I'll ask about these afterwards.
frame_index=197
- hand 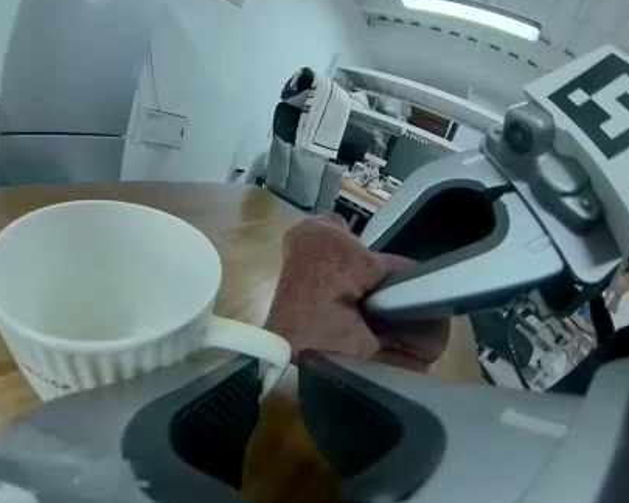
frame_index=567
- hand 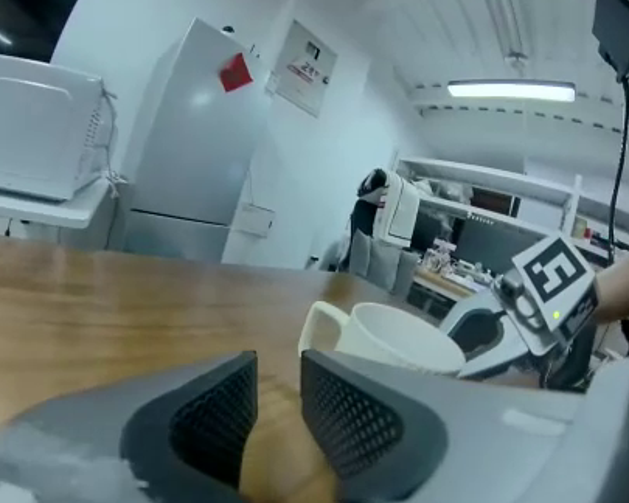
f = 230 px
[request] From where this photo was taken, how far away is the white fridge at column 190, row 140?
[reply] approximately 824 mm
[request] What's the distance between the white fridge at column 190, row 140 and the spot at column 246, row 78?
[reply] approximately 407 mm
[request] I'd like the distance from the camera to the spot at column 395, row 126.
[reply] approximately 2583 mm
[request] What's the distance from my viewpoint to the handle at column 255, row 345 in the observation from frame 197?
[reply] approximately 98 mm
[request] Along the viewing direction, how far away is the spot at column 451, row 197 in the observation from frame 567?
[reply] approximately 3118 mm
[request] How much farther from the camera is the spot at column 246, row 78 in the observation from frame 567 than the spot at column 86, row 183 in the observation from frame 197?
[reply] 644 mm
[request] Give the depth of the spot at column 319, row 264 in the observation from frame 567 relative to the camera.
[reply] approximately 2380 mm
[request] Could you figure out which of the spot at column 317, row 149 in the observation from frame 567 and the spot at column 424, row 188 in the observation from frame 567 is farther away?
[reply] the spot at column 424, row 188 in the observation from frame 567
